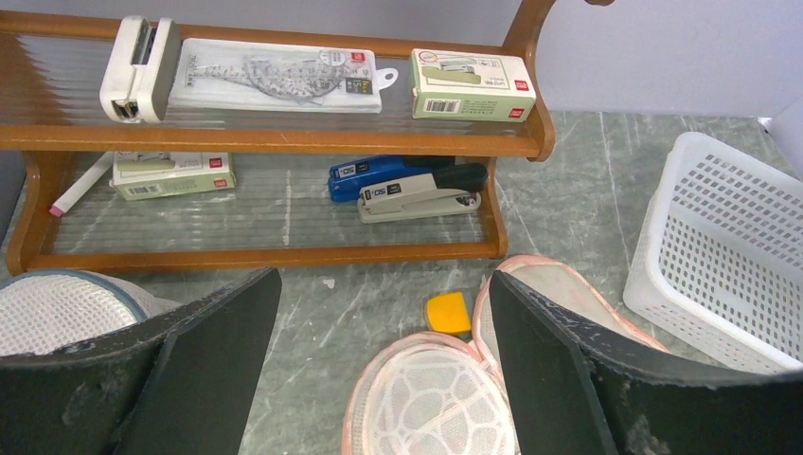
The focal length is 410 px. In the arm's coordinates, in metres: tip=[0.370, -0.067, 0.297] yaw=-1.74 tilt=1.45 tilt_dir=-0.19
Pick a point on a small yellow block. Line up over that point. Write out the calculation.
Small yellow block: pixel (447, 312)
Going straight down, the gripper lands at: (343, 404)
Error right in the image: about 0.099 m
Error up in the image: about 0.091 m
Image right, in the arm's axes = (cos(yaw), sin(yaw)) = (cos(-1.74), sin(-1.74)) = (-0.168, -0.986)
Image up, in the arm's axes = (-sin(yaw), cos(yaw)) = (0.986, -0.168)
Move = error right * image right + error up * image up = 0.099 * (-0.168, -0.986) + 0.091 * (0.986, -0.168) = (0.073, -0.113) m
Target = tip + move = (0.370, -0.067) + (0.073, -0.113) = (0.443, -0.180) m
Distance to move = sqrt(0.073^2 + (-0.113)^2) = 0.135 m
Lined up before the move (within 0.02 m)? 0.135 >= 0.02, so no
